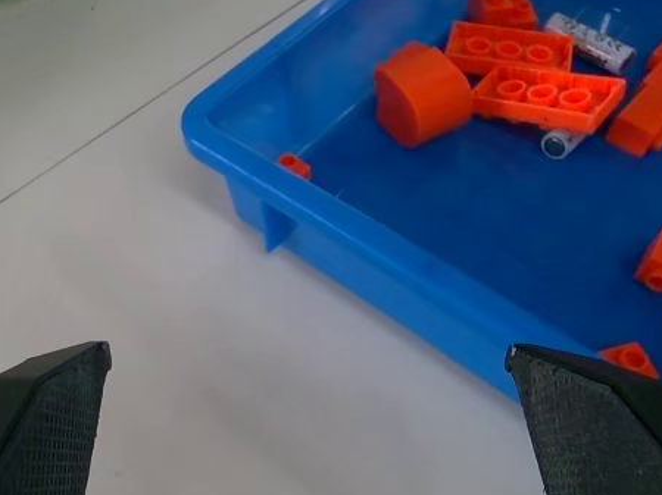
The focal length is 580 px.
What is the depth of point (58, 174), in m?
0.30
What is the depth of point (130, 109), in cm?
31.6
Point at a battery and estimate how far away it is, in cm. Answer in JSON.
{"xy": [590, 41], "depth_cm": 28.5}
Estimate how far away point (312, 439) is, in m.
0.21
